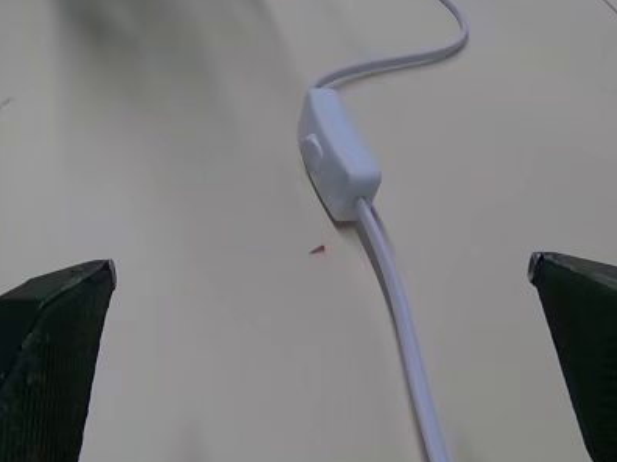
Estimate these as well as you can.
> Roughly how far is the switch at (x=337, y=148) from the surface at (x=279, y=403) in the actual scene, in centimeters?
roughly 9.9cm
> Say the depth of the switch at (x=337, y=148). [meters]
roughly 0.237m
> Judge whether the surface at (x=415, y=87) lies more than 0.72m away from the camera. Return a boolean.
false
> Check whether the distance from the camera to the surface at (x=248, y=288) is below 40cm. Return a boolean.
true
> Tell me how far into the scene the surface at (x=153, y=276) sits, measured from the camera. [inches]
roughly 8.4in
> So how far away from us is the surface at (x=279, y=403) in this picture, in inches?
roughly 7.5in
